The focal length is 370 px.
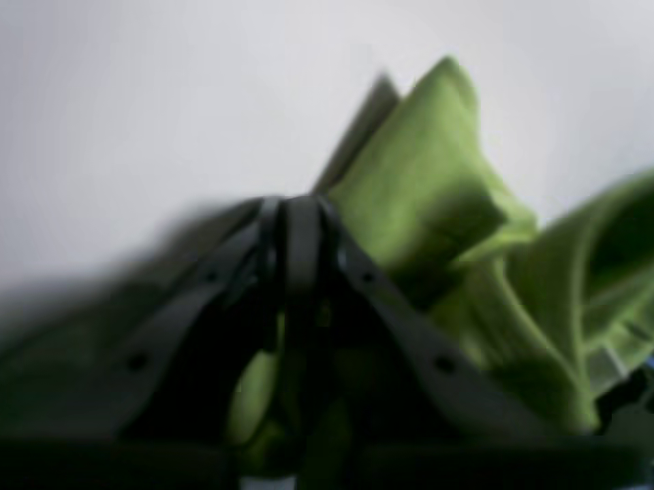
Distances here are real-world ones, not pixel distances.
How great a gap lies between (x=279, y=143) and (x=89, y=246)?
2.70 inches

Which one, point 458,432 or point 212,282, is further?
point 212,282

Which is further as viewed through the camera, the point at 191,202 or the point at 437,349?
the point at 191,202

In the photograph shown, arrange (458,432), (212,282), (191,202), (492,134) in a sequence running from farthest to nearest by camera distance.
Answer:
(492,134) → (191,202) → (212,282) → (458,432)

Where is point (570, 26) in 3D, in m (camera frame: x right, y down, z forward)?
(0.099, -0.090, 0.161)

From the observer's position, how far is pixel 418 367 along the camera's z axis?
0.064m

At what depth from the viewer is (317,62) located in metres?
0.115

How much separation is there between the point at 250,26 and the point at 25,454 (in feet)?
0.346

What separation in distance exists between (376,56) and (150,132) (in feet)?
0.249

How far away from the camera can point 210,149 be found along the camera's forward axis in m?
0.113

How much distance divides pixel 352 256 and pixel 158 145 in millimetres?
65

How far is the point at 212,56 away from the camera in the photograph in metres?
0.100

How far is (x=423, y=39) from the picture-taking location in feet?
0.426

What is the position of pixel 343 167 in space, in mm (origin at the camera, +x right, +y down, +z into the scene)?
(5, -28, 133)

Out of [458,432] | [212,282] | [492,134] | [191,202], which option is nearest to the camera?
[458,432]

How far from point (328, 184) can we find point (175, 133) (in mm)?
54

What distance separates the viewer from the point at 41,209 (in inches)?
3.80

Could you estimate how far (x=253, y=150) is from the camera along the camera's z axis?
0.120 metres

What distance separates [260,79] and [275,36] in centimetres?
1.2

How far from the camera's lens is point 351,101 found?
128 mm

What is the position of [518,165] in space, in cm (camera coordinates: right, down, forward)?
(9.3, -3.9, 19.1)

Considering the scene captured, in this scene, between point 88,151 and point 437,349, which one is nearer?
point 437,349

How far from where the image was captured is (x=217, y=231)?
0.127 meters
